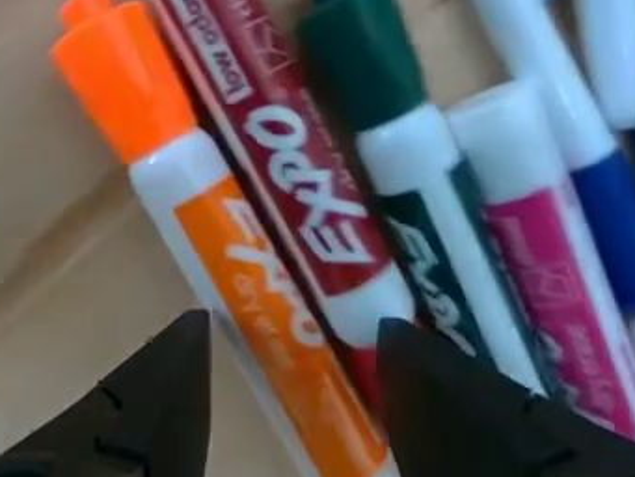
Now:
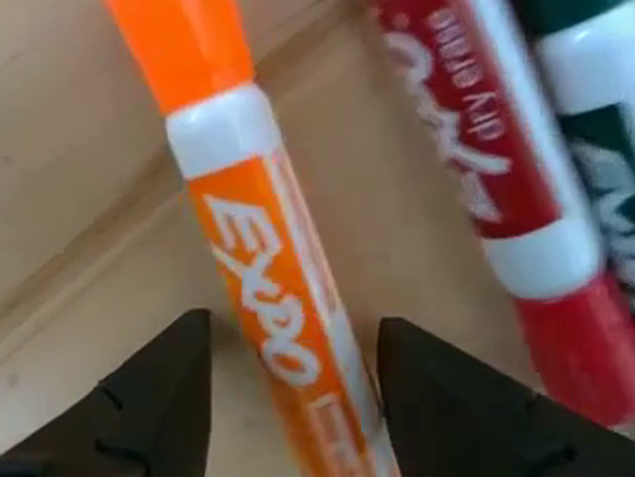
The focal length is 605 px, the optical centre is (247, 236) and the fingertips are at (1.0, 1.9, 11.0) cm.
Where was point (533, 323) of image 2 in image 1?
[368, 367]
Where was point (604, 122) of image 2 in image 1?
[408, 204]
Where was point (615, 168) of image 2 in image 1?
[419, 241]
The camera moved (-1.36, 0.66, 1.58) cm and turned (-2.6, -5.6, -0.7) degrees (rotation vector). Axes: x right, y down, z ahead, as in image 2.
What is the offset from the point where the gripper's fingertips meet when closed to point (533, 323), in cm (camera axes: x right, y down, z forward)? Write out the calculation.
Match in image 1: (368, 367)
Lens distortion: small
Without the rotation = (368, 367) rotated by (2.6, 5.6, 0.7) degrees = (428, 343)
Disparity in x = 428 - 533 = -105 px
Pixels from centre = 428 - 247 = 181 px
Depth = (focal length · move right - pixels from centre · move ahead) / disparity = (605 · (-1.36) - 181 · 1.58) / (-105) = (-822.8 - 285.98) / (-105) = -1108.78 / (-105) = 10.6 cm
Right of the camera = (x - centre x) · depth / focal length = (533 - 247) · 10.6 / 605 = 5.0 cm
Down from the camera = (y - centre y) · depth / focal length = (323 - 236) · 10.6 / 605 = 1.5 cm
Offset = (right, down, depth) - fingertips = (5.0, 1.5, 10.6) - (1.0, 1.9, 11.0) = (4.0, -0.4, -0.4) cm
Between the fingers? maybe
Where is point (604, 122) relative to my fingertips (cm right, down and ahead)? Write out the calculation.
Match in image 1: (408, 204)
Lens distortion: small
Without the rotation = (408, 204) rotated by (2.6, 5.6, 0.7) degrees = (474, 177)
Disparity in x = 474 - 604 = -130 px
Pixels from centre = 474 - 247 = 227 px
Depth = (focal length · move right - pixels from centre · move ahead) / disparity = (605 · (-1.36) - 227 · 1.58) / (-130) = (-822.8 - 358.66) / (-130) = -1181.46 / (-130) = 9.1 cm
Right of the camera = (x - centre x) · depth / focal length = (604 - 247) · 9.1 / 605 = 5.4 cm
Down from the camera = (y - centre y) · depth / focal length = (122 - 236) · 9.1 / 605 = -1.7 cm
Offset = (right, down, depth) - fingertips = (5.4, -1.7, 9.1) - (1.0, 1.9, 11.0) = (4.4, -3.6, -1.9) cm
Between the fingers? no
